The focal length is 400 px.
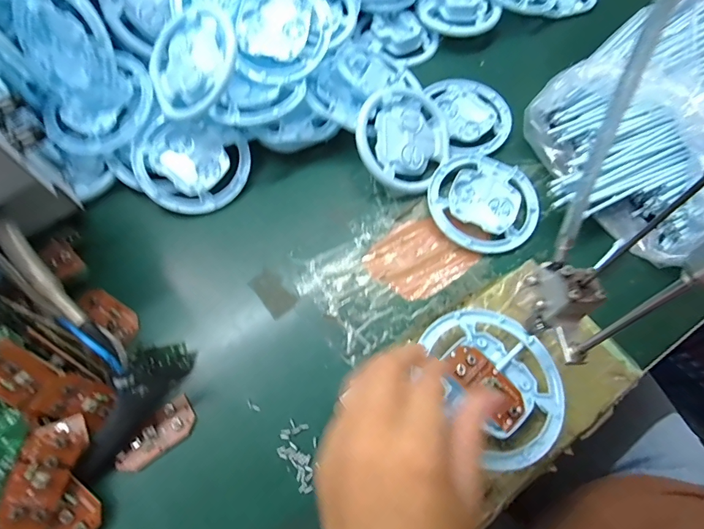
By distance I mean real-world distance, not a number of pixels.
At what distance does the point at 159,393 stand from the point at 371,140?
289mm

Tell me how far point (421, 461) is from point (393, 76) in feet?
1.34

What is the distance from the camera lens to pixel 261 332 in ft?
1.10

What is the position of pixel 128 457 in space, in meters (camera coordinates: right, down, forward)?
(-0.161, 0.139, 0.289)

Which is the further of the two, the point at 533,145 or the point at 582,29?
the point at 582,29

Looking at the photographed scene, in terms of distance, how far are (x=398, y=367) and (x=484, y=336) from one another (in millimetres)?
123

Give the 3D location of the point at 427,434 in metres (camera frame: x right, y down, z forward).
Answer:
(0.033, 0.074, 0.173)

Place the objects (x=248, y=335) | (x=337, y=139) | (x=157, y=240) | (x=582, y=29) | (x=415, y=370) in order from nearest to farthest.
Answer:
(x=415, y=370) → (x=248, y=335) → (x=157, y=240) → (x=337, y=139) → (x=582, y=29)

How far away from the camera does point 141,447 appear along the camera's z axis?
0.29 meters

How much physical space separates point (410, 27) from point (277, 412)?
448 mm

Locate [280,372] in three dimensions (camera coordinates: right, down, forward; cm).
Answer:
(-5.7, 8.7, 32.0)

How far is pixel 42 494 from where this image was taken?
0.836 ft

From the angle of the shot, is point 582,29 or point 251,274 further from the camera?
point 582,29

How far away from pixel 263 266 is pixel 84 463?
19.1cm

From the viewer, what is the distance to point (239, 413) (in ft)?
1.00

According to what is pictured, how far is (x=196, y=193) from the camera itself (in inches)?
14.82

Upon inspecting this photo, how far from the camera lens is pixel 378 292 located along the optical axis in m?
0.35

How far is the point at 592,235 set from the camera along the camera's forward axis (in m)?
0.38

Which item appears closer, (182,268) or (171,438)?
(171,438)

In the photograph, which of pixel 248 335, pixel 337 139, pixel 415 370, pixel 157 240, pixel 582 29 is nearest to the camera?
pixel 415 370

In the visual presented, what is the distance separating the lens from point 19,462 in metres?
0.25

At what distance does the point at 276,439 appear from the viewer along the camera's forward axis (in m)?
0.30

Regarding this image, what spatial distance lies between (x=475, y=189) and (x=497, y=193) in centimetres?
2.2
